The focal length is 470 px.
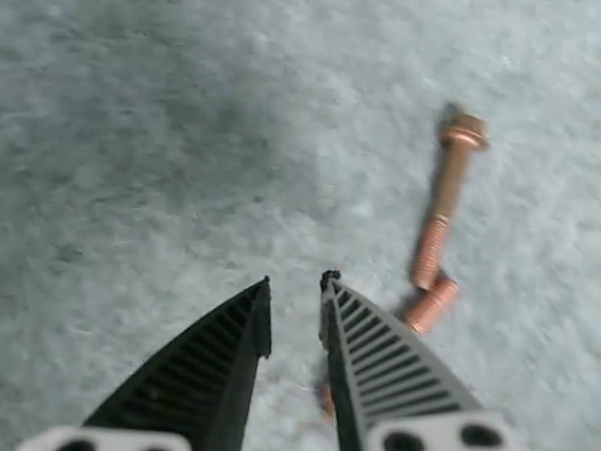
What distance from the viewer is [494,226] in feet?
0.667

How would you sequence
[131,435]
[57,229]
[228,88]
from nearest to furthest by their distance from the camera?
[131,435]
[57,229]
[228,88]

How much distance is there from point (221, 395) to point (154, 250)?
8.6 cm

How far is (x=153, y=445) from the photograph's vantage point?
0.240ft

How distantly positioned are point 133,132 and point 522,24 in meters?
0.182

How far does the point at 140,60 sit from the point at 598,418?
238 millimetres

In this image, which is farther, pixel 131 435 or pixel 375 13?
pixel 375 13

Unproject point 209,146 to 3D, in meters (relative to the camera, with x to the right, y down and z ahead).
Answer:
(-0.034, -0.029, 0.175)

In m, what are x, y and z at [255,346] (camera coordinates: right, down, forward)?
(-0.011, 0.030, 0.118)

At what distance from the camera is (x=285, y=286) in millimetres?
176

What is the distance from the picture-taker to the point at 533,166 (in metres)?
0.213

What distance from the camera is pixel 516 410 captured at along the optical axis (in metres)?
0.194

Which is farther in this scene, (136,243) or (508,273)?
(508,273)

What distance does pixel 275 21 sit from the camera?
18.8 cm

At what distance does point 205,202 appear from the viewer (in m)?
0.172

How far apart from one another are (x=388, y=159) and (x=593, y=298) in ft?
0.373

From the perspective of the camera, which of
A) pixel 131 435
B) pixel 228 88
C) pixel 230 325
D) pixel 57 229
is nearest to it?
pixel 131 435

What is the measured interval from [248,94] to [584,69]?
0.545ft

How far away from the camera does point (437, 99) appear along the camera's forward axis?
20.4 cm

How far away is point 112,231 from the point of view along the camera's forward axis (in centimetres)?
16.2

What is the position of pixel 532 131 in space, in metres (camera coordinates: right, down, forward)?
(0.105, -0.042, 0.215)

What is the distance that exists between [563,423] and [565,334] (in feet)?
0.120

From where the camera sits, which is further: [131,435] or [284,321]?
[284,321]
